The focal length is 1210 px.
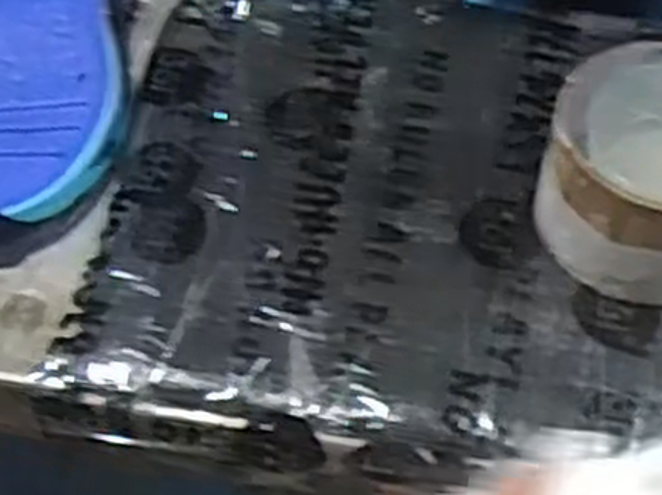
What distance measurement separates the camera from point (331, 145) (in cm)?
50.6

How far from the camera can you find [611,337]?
1.498ft

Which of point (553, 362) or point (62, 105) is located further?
point (62, 105)

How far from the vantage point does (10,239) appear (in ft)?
1.583

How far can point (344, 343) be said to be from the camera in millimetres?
451

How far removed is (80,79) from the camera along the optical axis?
523 millimetres

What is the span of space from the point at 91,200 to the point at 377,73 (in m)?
0.137

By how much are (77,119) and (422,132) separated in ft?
0.482

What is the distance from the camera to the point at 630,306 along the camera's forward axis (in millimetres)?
464

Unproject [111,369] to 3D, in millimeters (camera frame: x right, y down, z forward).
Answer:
(-81, 45, 443)

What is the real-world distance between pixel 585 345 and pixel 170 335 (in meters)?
0.154

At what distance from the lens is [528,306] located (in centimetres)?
46.2

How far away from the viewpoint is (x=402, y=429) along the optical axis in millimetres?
436

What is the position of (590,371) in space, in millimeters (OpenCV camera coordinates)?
(95, 45, 449)

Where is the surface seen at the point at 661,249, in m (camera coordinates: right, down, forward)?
(0.117, 0.001, 0.439)

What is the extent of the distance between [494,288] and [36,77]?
217 mm

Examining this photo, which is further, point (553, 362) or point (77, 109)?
point (77, 109)

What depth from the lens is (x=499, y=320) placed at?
1.506 ft

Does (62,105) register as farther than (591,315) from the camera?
Yes

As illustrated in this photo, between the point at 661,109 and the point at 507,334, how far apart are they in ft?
0.358

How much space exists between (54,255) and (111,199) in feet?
0.108
